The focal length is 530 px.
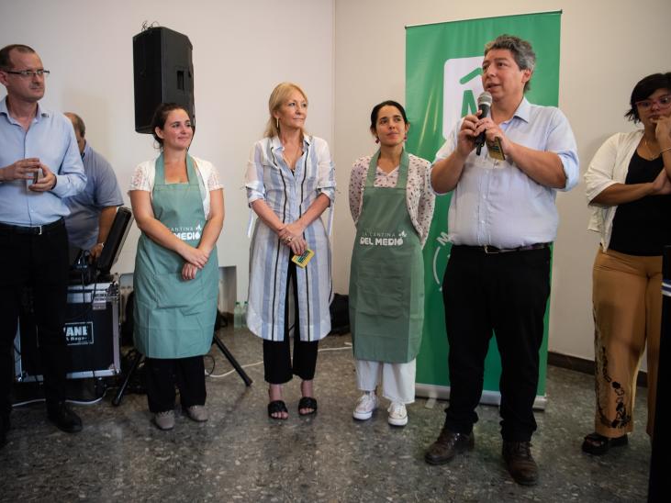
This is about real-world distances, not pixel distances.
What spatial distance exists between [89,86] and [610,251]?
3487mm

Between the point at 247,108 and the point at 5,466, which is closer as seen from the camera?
the point at 5,466

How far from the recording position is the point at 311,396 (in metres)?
2.73

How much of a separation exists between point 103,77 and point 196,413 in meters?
2.59

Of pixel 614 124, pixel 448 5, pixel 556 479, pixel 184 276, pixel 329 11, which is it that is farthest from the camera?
pixel 329 11

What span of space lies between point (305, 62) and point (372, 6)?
29.2 inches

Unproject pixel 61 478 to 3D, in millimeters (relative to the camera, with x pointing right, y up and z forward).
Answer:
(-1062, -882, 2054)

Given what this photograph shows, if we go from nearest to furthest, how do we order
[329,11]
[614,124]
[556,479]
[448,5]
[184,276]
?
1. [556,479]
2. [184,276]
3. [614,124]
4. [448,5]
5. [329,11]

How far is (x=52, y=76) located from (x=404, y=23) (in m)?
2.70

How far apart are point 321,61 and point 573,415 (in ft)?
11.8

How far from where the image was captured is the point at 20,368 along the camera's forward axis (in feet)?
9.06

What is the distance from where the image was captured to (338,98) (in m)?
4.89

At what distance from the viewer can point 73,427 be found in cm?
247

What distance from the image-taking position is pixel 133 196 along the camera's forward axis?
2.44 m

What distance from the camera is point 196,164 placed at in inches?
101

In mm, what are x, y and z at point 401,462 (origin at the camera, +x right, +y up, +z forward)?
(272, -867, 2185)

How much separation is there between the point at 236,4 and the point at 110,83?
1268 mm

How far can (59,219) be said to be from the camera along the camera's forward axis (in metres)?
2.45

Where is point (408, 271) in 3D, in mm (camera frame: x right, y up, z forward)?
(337, -92, 2471)

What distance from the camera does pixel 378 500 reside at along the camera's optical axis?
1.90 m

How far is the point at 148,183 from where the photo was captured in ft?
8.01

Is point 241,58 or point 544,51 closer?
point 544,51
